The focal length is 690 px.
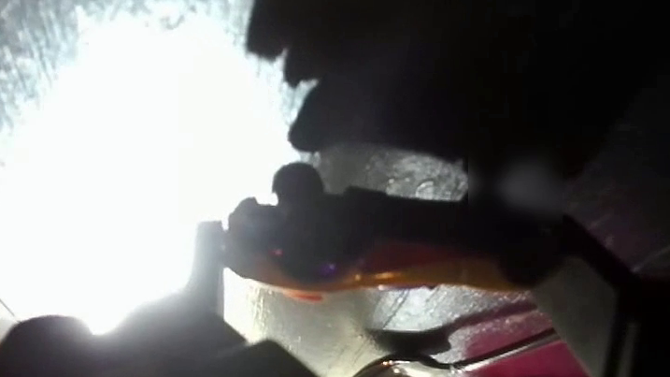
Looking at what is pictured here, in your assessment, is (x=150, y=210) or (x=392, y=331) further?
(x=392, y=331)

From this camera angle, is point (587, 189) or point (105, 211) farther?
point (105, 211)

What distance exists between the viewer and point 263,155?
0.161 m

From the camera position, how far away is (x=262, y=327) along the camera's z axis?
28.3 cm

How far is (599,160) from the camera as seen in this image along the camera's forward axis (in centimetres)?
15.7

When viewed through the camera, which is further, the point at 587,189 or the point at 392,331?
the point at 392,331

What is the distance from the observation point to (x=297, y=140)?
0.154 m

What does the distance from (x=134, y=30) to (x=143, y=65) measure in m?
0.010

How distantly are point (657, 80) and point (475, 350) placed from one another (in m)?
0.182

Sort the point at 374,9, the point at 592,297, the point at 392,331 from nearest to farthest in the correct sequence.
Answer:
1. the point at 374,9
2. the point at 592,297
3. the point at 392,331

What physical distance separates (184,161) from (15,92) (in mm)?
43

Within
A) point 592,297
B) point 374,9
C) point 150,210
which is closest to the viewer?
point 374,9

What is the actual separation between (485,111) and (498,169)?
2.5cm

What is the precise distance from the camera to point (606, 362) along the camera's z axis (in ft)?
0.450

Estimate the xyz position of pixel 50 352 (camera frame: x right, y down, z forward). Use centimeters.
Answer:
(-4.3, 2.5, 10.1)

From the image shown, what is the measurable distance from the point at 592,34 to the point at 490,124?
3.1cm

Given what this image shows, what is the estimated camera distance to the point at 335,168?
165 mm

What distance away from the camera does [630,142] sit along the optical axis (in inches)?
5.93

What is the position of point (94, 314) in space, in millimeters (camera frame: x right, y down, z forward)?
(-104, 55, 289)

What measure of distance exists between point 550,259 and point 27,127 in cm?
12.2

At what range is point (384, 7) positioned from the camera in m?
0.115

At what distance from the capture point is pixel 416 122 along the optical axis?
0.478 ft

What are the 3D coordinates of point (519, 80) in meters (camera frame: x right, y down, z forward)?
(0.034, -0.020, 0.132)
